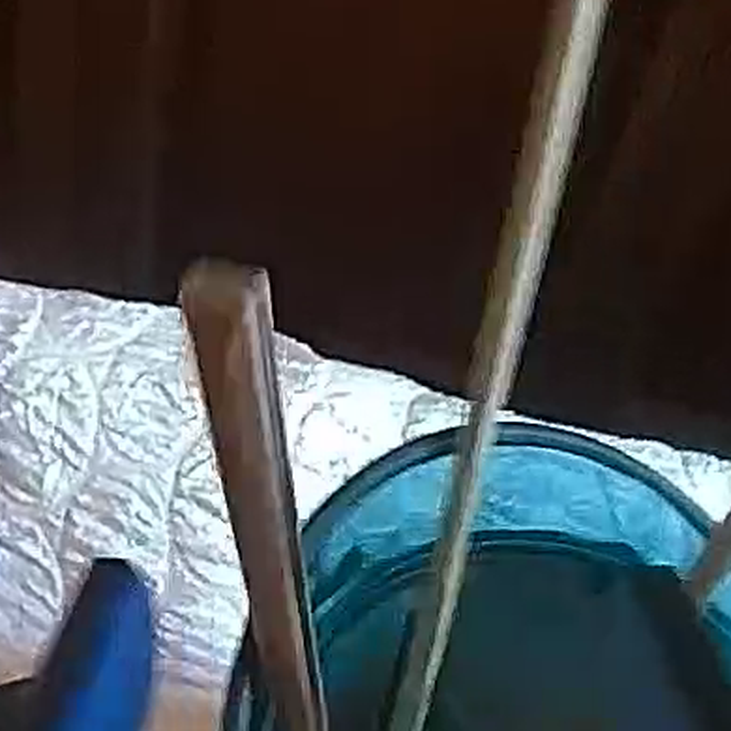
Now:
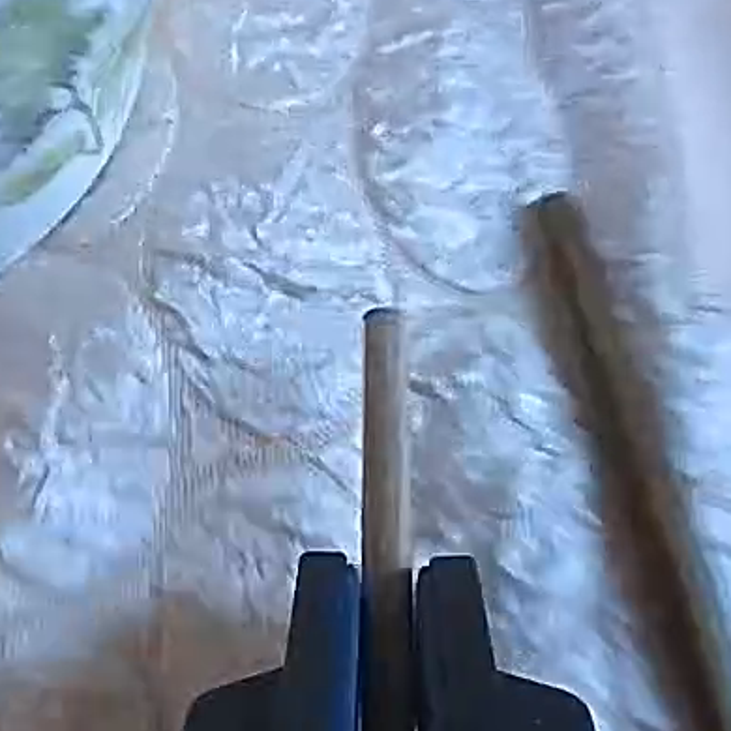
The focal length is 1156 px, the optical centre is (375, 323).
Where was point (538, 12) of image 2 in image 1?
out of view
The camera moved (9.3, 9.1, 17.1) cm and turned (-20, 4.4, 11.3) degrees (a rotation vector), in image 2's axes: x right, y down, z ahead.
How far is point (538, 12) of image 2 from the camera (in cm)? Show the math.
Match in image 1: out of view, so can't triangulate
Depth by eye ≈ 18.0 cm
